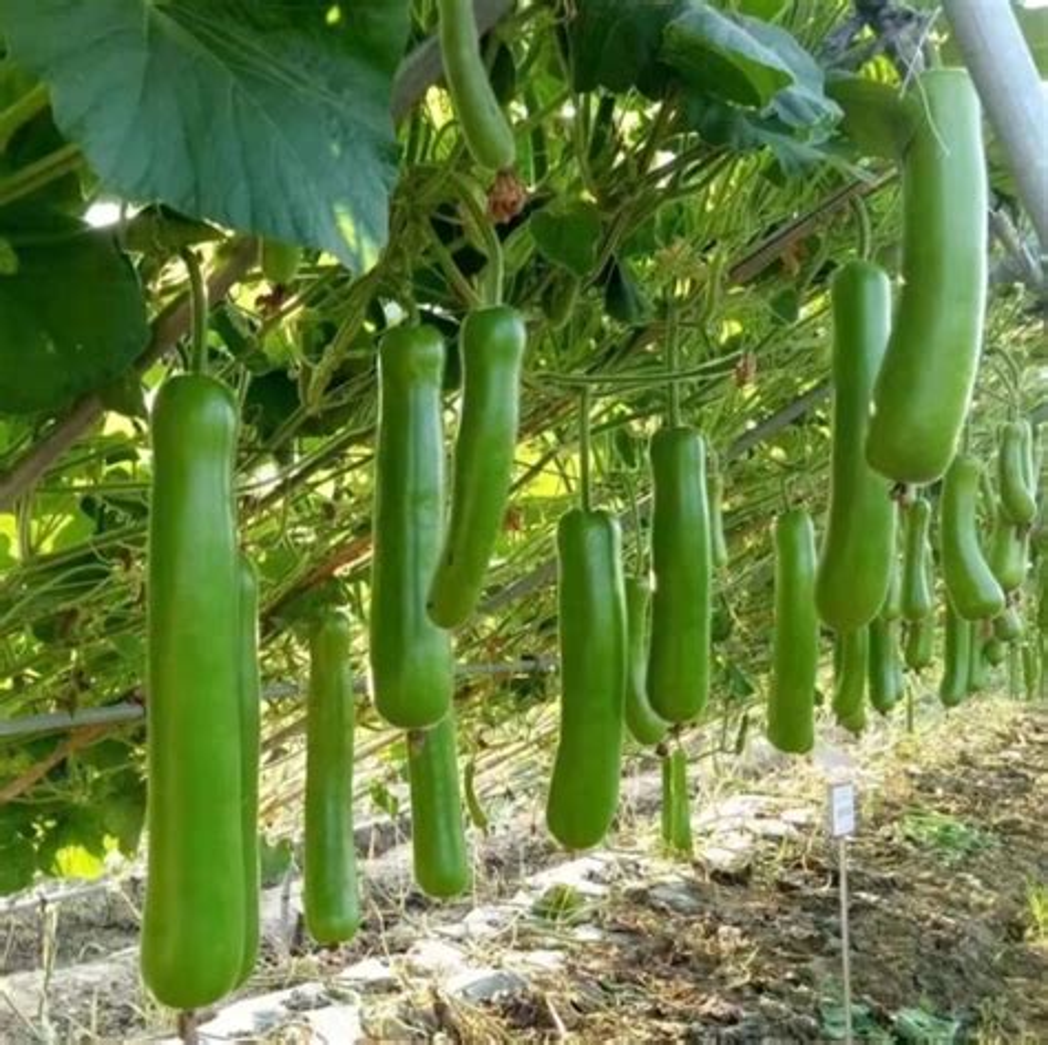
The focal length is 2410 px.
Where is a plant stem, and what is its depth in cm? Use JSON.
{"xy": [197, 312], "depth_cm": 183.7}
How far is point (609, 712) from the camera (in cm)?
222.1
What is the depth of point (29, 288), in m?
2.029
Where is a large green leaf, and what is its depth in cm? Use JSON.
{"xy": [872, 115], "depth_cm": 189.7}
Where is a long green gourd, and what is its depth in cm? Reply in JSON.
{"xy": [195, 701], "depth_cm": 175.7}
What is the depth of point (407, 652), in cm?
198.1
